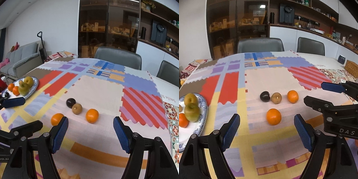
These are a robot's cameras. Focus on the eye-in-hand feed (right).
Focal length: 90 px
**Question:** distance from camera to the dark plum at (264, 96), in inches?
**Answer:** 8.5

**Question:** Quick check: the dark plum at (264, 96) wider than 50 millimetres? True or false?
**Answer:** false

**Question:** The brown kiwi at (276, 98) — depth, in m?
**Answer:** 0.209

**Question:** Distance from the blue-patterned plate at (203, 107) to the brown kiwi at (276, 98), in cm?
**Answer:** 19.8

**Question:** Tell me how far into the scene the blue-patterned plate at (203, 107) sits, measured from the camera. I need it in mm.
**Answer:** 184

